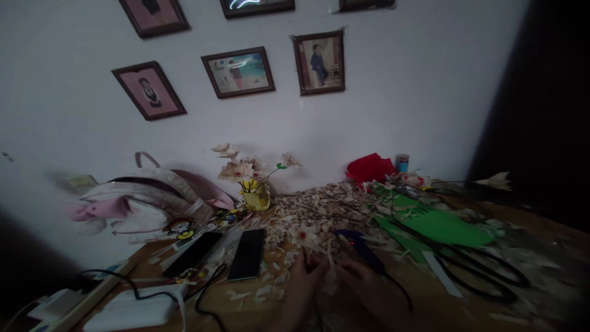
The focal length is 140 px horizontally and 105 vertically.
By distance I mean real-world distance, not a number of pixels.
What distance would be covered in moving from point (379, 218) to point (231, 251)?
1.487ft

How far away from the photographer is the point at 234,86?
48.1cm

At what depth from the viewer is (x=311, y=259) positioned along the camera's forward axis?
0.29 m

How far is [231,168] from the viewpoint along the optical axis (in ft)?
1.18

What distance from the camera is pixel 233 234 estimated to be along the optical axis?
0.47m

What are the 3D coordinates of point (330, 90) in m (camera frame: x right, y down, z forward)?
(0.124, -0.341, 0.497)

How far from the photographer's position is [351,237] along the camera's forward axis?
33.9cm

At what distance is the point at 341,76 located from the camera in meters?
0.48

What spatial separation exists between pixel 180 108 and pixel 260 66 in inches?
13.40

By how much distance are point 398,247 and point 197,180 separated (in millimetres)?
749

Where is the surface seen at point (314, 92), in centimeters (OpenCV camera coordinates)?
(6.8, -32.9, 49.6)

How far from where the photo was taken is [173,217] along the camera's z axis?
43.8cm

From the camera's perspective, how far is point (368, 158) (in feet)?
2.02

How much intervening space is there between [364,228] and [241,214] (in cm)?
41.8

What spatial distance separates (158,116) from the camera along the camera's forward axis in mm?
524

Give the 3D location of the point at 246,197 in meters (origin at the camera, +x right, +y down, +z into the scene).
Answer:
(-0.189, 0.173, 0.561)

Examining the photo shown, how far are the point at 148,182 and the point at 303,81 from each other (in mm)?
723

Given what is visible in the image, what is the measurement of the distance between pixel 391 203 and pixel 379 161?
0.23 metres
